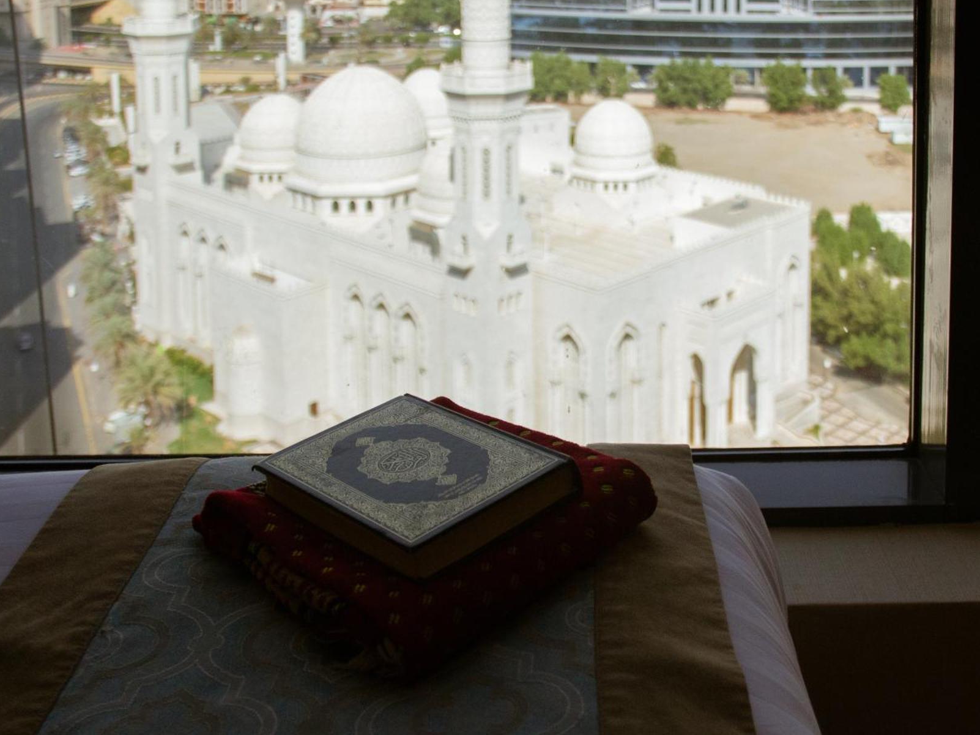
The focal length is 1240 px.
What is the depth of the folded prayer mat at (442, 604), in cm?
96.5
